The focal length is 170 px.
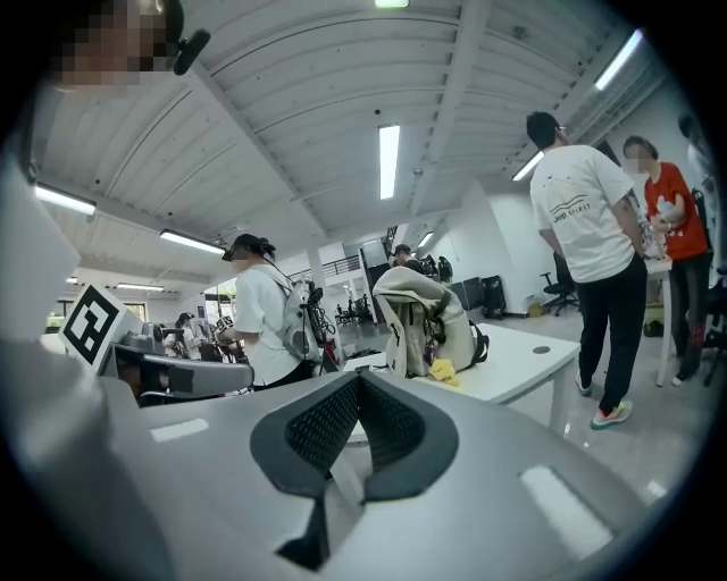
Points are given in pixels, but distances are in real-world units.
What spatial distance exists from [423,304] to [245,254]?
3.167 ft

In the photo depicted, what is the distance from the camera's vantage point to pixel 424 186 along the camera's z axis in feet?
8.42

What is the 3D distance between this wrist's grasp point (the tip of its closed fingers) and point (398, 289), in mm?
435

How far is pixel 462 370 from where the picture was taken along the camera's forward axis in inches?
18.03

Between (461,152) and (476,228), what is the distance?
1.69 m

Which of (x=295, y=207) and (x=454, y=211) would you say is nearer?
(x=295, y=207)

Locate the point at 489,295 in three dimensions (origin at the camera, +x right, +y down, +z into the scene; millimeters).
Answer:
(2721, 160, 3188)

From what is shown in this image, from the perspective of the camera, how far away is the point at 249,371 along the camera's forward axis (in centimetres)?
13.4

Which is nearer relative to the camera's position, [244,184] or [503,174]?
[244,184]

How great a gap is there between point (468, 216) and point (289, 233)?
153.55 inches

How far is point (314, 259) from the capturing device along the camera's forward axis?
3.64 metres

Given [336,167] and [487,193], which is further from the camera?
[487,193]

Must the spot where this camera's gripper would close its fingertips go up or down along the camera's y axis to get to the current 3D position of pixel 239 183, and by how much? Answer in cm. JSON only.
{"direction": "up", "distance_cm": 137.1}

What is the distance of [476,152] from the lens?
6.614 feet

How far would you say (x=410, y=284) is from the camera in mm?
508

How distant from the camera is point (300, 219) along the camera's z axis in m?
2.95

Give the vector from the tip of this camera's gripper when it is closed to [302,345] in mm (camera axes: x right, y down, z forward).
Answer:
(-288, 232, 694)

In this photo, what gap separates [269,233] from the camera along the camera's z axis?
3.05 metres

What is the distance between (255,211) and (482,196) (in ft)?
13.39

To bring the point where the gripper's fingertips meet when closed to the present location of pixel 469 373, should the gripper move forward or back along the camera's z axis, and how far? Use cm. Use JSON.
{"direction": "forward", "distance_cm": 32.1}

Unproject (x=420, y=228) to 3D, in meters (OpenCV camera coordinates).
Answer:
(1.587, -1.617, 4.368)

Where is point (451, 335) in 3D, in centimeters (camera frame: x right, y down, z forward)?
(25.9, 13.7, 45.4)

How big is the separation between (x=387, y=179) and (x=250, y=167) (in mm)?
1652

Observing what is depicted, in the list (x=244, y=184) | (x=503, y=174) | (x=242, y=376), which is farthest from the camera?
(x=503, y=174)

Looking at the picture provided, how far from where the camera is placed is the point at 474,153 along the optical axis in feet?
6.71

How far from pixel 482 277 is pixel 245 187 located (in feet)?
15.37

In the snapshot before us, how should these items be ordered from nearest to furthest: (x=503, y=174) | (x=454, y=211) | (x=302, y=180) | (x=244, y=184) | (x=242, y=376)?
(x=242, y=376)
(x=244, y=184)
(x=302, y=180)
(x=503, y=174)
(x=454, y=211)
